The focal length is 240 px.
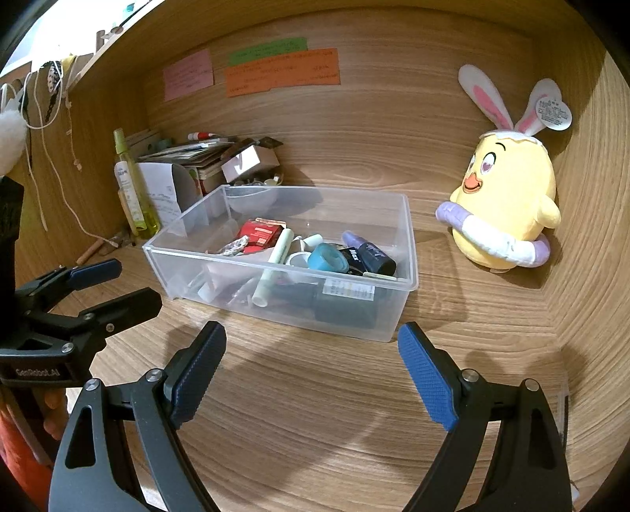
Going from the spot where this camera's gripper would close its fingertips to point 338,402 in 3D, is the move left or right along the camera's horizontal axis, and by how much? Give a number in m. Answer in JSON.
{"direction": "right", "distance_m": 0.020}

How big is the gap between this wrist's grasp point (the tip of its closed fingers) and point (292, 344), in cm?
8.7

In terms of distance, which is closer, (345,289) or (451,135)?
(345,289)

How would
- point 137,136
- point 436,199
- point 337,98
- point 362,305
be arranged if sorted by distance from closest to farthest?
point 362,305
point 337,98
point 436,199
point 137,136

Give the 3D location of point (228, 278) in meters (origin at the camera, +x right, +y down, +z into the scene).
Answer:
(-0.070, 0.014, 0.200)

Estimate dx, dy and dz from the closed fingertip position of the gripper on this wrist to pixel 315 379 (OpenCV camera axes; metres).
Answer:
(0.003, 0.057, 0.048)

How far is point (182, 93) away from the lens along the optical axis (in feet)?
1.202

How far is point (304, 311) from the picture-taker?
20.0 cm

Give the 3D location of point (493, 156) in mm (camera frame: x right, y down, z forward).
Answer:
(201, -116, 193)

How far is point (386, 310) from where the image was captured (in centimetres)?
17.3

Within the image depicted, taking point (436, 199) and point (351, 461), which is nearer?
point (351, 461)

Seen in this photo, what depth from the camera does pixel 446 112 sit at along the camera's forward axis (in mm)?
266

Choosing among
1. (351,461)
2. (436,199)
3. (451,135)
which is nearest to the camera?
(351,461)

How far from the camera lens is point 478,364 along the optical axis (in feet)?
0.536

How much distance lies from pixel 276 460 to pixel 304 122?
43.0cm

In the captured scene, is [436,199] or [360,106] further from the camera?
[436,199]

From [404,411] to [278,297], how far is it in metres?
0.136

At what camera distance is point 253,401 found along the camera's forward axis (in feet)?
0.535

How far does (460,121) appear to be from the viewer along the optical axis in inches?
10.39

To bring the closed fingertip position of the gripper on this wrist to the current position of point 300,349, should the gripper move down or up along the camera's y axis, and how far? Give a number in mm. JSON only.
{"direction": "down", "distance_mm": 40}

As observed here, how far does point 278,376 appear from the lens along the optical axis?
0.595ft

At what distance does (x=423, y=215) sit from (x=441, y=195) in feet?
0.157

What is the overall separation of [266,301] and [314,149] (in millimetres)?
283

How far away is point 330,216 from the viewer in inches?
12.20

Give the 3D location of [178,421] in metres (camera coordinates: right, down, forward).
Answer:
(-0.042, 0.051, 0.058)

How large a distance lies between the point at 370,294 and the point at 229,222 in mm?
260

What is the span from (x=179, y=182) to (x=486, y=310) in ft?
1.459
